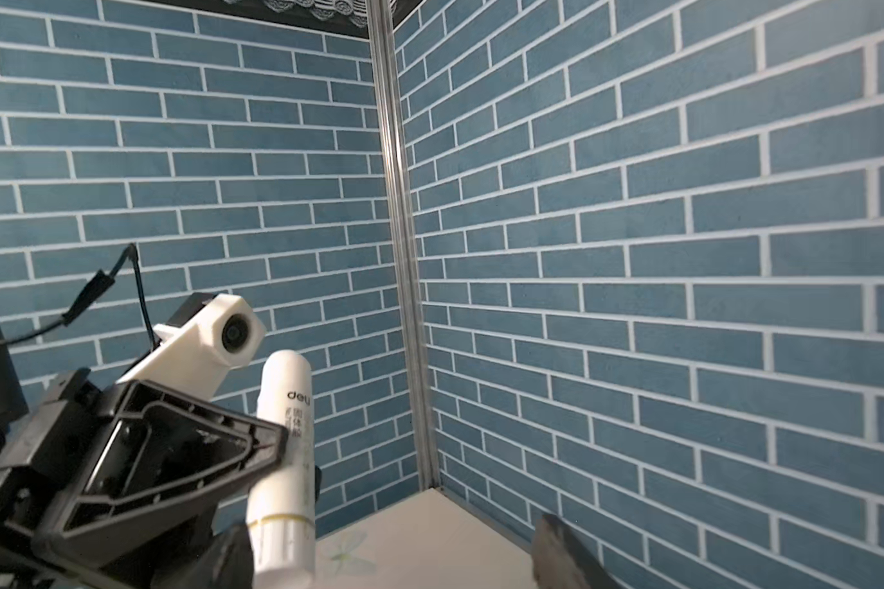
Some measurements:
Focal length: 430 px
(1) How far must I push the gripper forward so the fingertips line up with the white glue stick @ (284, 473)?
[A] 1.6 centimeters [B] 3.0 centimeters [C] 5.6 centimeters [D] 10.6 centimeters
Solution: C
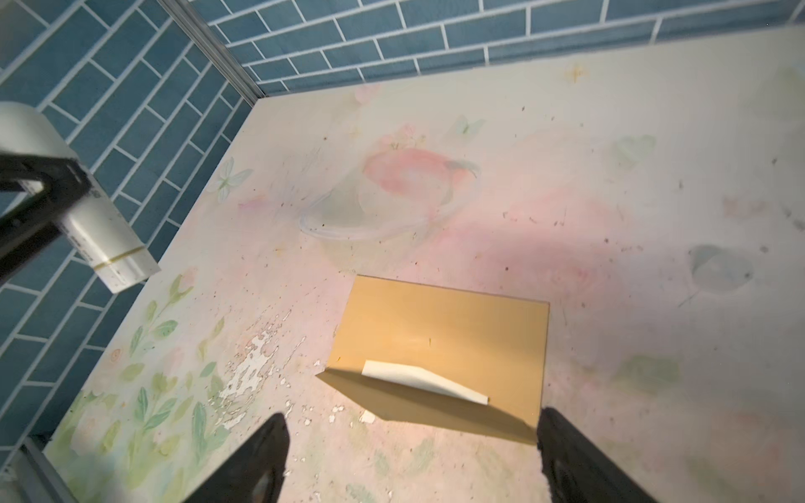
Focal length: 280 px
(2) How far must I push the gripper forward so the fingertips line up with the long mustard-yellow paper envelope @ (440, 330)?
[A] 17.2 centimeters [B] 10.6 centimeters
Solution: A
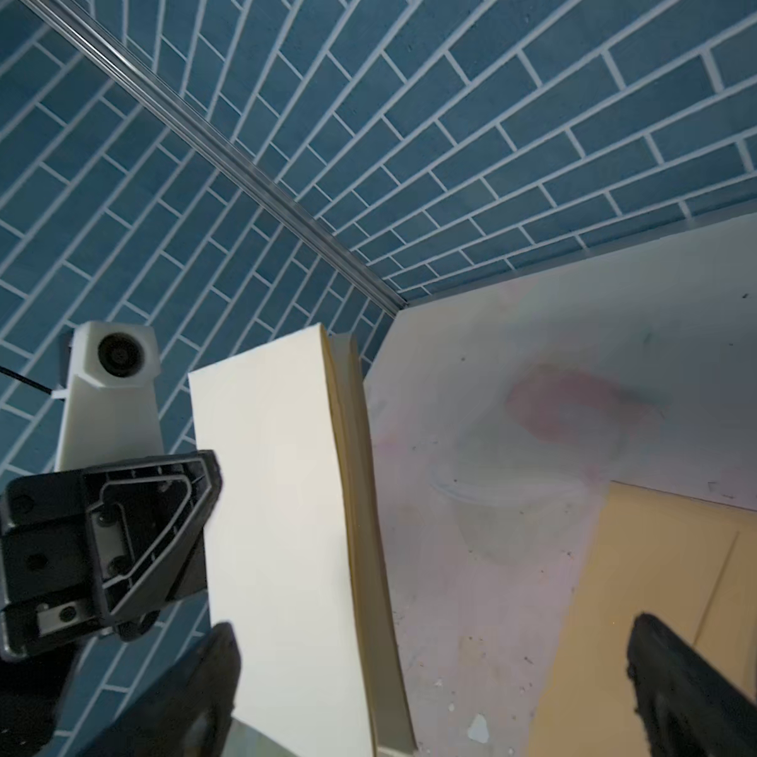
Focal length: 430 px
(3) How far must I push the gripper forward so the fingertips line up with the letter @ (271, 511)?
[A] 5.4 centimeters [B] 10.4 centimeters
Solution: A
